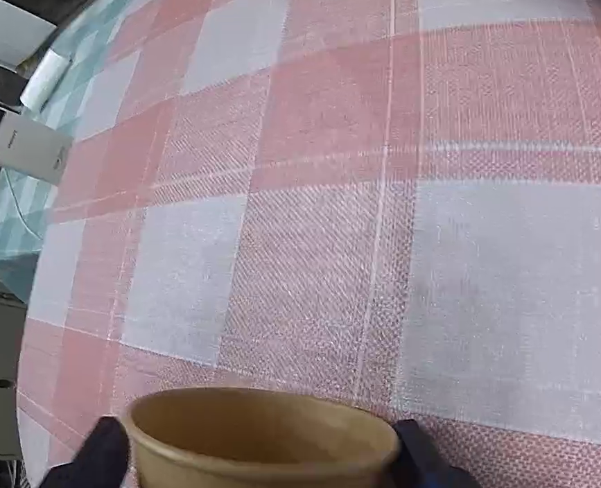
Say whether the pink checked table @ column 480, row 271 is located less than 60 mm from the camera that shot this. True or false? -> false
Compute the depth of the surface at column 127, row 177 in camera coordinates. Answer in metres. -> ~0.248 m
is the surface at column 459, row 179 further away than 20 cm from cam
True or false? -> false
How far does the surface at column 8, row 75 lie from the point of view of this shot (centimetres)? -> ~119.6 cm
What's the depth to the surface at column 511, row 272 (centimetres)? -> ~11.7 cm
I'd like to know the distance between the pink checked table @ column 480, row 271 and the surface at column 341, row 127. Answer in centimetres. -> ~8.0 cm
